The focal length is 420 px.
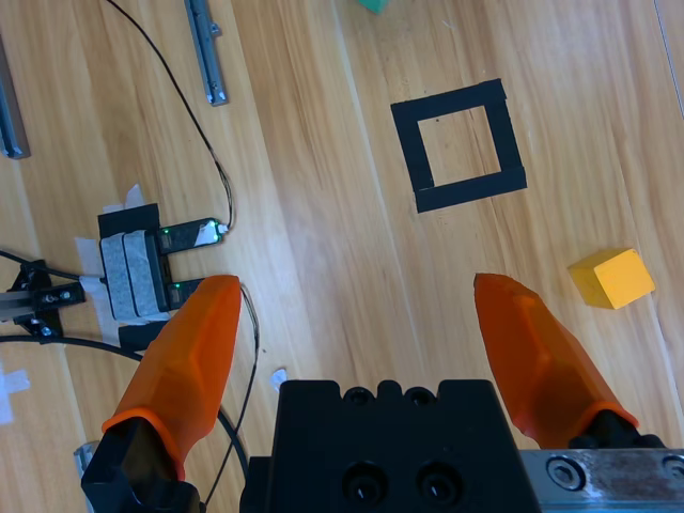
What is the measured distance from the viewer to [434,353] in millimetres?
380

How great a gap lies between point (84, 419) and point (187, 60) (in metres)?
0.341

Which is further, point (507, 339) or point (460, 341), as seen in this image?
point (460, 341)

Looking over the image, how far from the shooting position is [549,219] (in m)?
0.378

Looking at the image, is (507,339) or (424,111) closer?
(507,339)

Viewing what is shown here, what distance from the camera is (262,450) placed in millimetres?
381

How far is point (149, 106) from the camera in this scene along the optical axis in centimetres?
37.9

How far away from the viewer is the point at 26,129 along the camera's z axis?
1.245 ft

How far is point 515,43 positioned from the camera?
0.378 metres

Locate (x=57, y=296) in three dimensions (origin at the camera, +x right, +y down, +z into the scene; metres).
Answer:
(-0.254, 0.028, 0.370)

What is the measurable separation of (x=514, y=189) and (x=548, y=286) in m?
0.094

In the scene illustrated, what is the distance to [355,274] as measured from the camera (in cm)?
38.0

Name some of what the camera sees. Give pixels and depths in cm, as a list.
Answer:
- tape square (469,189): 37.9 cm

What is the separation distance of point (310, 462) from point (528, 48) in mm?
423

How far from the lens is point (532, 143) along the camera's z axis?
378 mm

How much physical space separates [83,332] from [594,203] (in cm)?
48.1

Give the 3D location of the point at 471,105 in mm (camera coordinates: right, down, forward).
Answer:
(118, -145, 378)
